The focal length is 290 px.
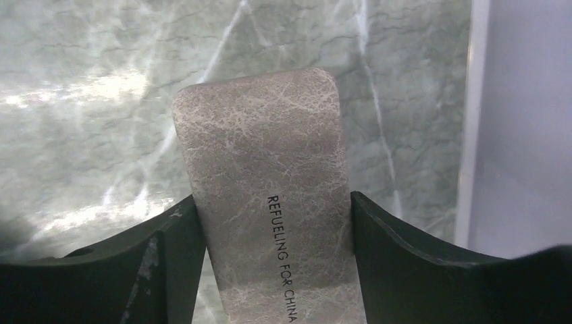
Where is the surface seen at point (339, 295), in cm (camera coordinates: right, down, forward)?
(2.5, 6.1, 13.4)

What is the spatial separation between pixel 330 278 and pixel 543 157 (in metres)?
0.147

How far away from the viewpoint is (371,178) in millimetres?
165

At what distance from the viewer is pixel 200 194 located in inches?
4.67

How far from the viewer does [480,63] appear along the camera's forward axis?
0.155 meters

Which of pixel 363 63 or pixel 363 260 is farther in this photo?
pixel 363 63

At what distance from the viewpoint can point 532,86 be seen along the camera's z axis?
0.514 feet

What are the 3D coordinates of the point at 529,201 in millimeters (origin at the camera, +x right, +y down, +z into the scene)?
(150, 24, 176)

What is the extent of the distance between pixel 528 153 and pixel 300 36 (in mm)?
148

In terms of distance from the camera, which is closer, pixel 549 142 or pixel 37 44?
pixel 37 44

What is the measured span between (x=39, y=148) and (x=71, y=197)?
0.027 meters

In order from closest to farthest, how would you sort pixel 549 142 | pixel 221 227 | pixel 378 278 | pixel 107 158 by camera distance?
pixel 378 278 → pixel 221 227 → pixel 107 158 → pixel 549 142

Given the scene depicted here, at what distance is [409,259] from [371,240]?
3.4cm

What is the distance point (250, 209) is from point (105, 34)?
101mm

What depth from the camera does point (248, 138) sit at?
0.113m

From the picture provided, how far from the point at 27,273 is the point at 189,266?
0.072m

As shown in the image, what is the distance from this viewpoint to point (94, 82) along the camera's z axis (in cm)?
13.4

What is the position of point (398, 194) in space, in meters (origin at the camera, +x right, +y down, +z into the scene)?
(0.066, 0.019, 0.170)

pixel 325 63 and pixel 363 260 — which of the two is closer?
pixel 363 260

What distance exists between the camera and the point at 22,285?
1.87 inches

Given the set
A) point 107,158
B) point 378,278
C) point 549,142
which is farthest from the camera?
point 549,142

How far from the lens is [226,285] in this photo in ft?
0.420

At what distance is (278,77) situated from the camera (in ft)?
0.372
